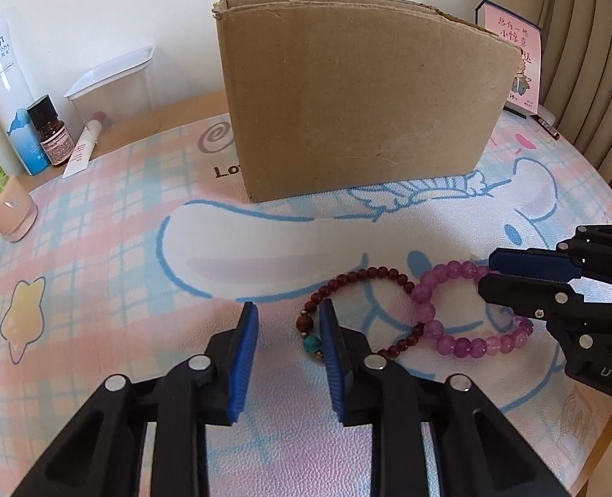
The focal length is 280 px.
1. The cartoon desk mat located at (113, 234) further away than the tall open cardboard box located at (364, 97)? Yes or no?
Yes
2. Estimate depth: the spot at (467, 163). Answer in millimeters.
Seen from the camera, the spot at (467, 163) lies at a depth of 183 millimeters.
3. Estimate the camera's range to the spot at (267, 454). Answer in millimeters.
The spot at (267, 454) appears at a camera distance of 92 millimeters.
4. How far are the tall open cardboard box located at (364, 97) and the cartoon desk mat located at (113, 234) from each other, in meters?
The real-world distance between the tall open cardboard box located at (364, 97) and the cartoon desk mat located at (113, 234) is approximately 0.172 meters.
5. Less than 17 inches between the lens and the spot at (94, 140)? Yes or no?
Yes
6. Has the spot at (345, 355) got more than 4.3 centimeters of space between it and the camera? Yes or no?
Yes
